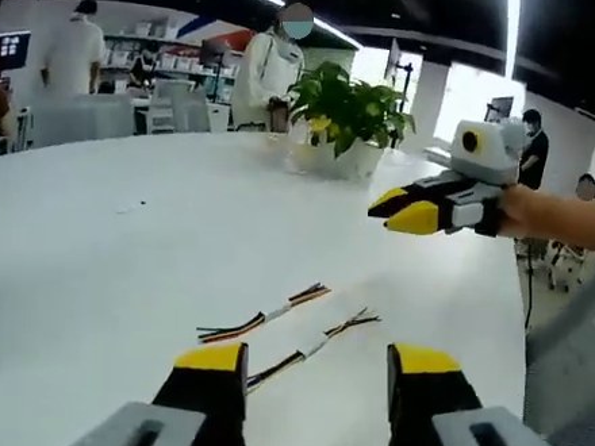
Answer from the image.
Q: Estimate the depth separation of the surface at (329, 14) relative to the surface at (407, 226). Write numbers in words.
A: four hundred one centimetres
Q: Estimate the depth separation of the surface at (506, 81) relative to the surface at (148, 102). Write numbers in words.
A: one hundred seven centimetres
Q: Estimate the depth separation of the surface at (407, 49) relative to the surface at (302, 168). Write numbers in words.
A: three hundred ninety-two centimetres
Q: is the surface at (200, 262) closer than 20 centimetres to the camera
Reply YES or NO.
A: NO
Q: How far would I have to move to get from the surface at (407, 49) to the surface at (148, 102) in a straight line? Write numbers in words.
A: four hundred ninety-four centimetres
